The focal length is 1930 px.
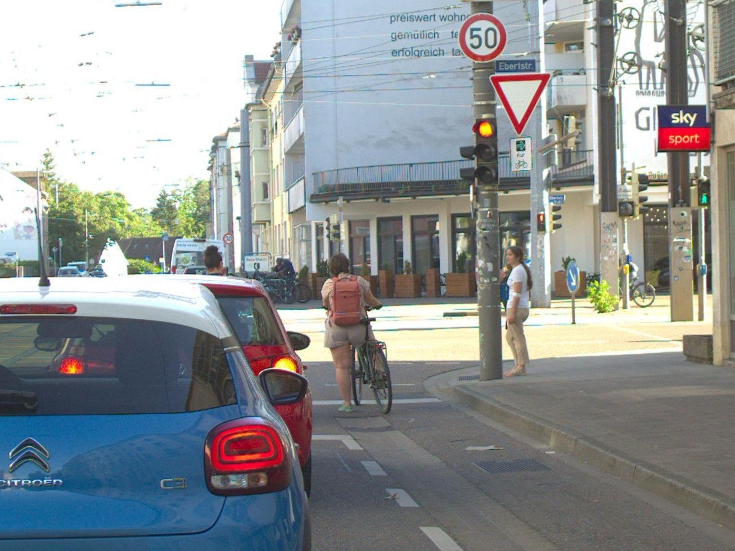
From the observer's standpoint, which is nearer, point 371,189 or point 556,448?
point 556,448

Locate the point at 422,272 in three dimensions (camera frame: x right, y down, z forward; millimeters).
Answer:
(1918, -106, 67989)

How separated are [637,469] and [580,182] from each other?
167ft

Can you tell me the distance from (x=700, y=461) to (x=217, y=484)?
818 cm

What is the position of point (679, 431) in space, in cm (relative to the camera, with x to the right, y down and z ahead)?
(251, 125, 1556)

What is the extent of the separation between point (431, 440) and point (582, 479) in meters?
3.68

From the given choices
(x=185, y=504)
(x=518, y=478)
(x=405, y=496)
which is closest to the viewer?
(x=185, y=504)

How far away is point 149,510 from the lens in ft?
18.4

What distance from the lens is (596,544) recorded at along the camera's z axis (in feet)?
34.5

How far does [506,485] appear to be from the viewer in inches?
531

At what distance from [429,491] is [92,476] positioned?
8.00 m

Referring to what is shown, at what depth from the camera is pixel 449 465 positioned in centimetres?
1507

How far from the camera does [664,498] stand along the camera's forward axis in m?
12.4

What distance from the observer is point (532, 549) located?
34.9 feet

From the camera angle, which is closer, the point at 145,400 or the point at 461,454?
the point at 145,400

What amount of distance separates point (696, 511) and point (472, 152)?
207ft

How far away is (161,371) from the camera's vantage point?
5877mm

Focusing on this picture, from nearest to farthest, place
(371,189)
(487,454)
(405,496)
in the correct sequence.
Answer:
(405,496) < (487,454) < (371,189)

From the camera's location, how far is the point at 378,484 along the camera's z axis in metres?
13.7

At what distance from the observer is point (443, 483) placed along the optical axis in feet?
45.5

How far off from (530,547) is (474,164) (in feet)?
210

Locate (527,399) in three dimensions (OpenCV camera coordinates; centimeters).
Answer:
(162, 125, 1955)

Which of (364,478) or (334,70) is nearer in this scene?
(364,478)
